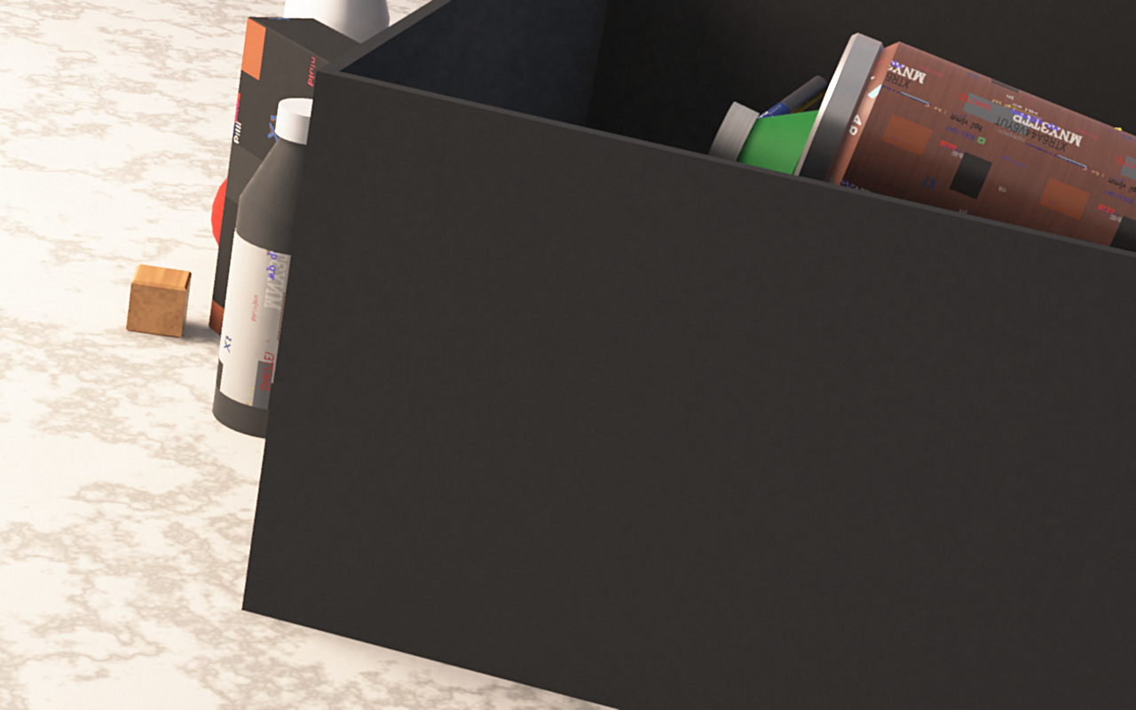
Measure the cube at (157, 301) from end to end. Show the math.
Real span: about 3.4 cm
Opposite edges: (153, 333), (163, 267)
Span in pixels = sqrt((163 - 153)^2 + (333 - 267)^2) = 67 px
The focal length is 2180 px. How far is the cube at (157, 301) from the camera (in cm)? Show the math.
Depth = focal length * real span / span in pixels = 2180 * 3.4 / 67 = 110.6 cm
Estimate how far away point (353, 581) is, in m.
0.85
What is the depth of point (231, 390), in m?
1.01
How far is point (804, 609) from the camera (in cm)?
81.0
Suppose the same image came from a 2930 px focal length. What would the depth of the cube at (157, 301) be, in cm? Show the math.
Depth = focal length * real span / span in pixels = 2930 * 3.4 / 67 = 148.7 cm
